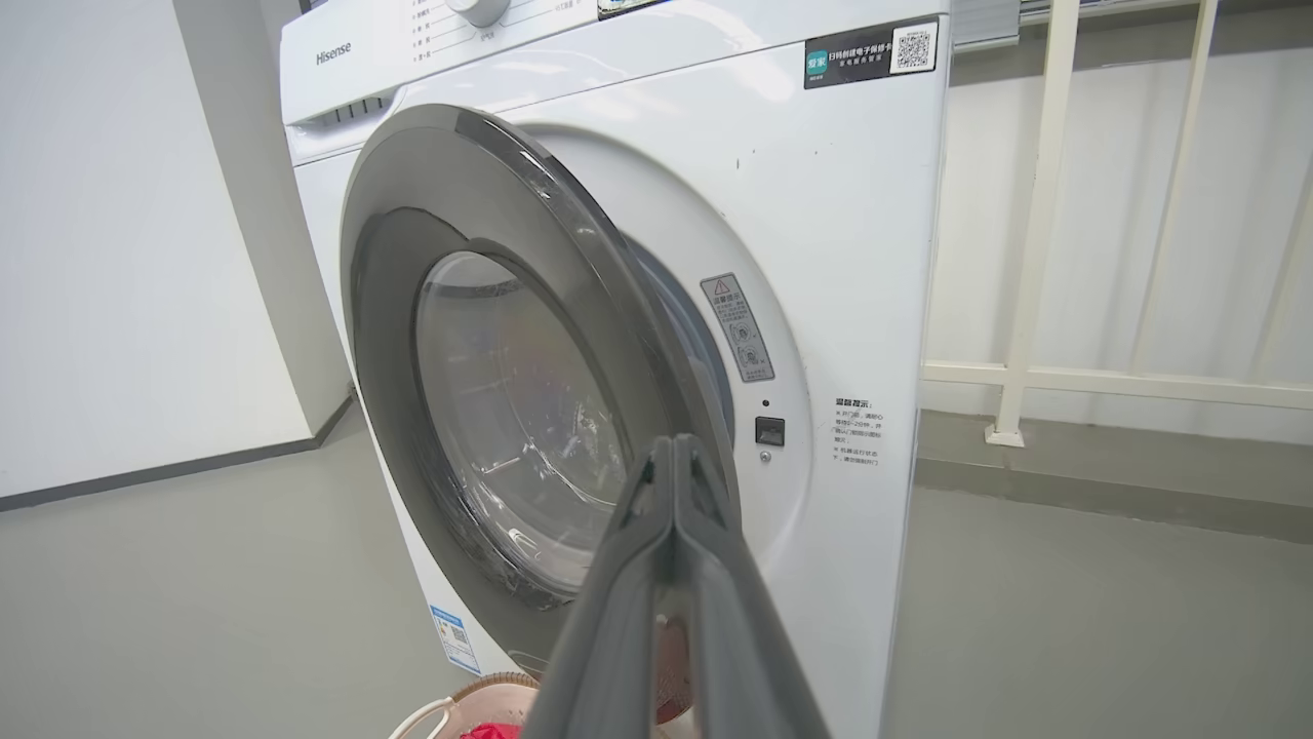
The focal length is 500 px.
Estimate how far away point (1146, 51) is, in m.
0.766
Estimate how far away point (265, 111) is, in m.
1.319
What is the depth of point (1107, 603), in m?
0.728
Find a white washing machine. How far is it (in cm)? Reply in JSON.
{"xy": [622, 186], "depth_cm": 35.8}
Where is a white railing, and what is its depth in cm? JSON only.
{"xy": [1082, 381], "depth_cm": 92.7}
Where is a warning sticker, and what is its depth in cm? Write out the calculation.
Position in the image: (722, 290)
Edge pixels: (716, 276), (762, 380)
Span in pixels = √((762 − 716)² + (380 − 276)²) = 114 px
True span ≈ 8.0 cm
Depth = focal length × true span ÷ span in pixels = 500 × 8.0 ÷ 114 = 35.1 cm
